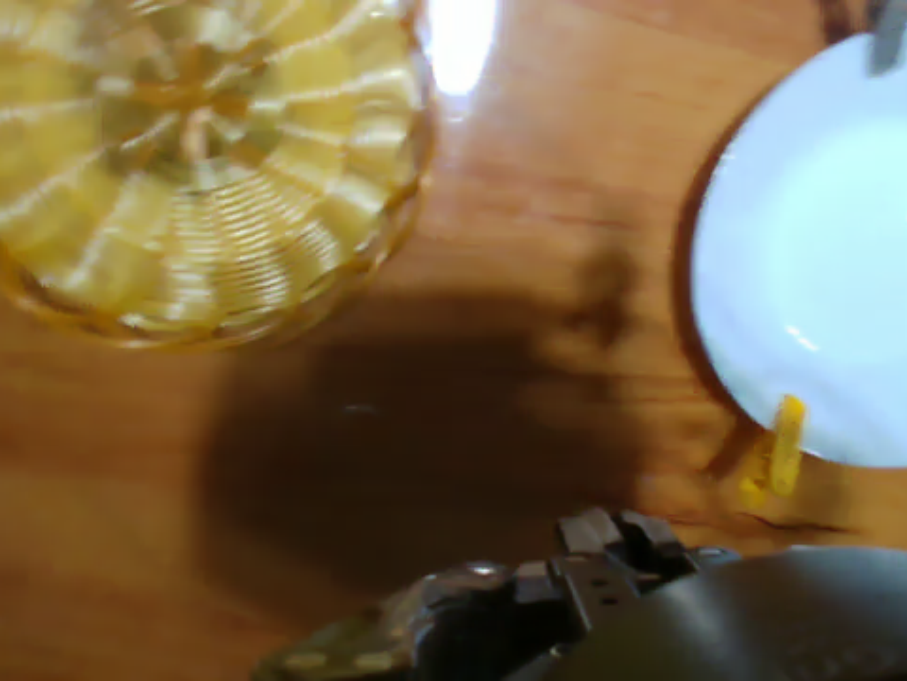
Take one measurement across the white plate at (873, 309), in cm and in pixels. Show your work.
True size ≈ 19.2 cm
Edges: (873, 78), (873, 466)
Size in the image = 466 - 78 = 388 px
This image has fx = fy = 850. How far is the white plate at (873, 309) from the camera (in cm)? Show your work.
Distance = focal length · true size / size in the image = 850 · 19.2 / 388 = 42.1 cm
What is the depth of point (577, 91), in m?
0.41
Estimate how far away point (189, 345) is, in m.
0.36
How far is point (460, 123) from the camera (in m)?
0.40
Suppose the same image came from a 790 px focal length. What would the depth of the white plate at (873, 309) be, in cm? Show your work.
Distance = focal length · true size / size in the image = 790 · 19.2 / 388 = 39.1 cm
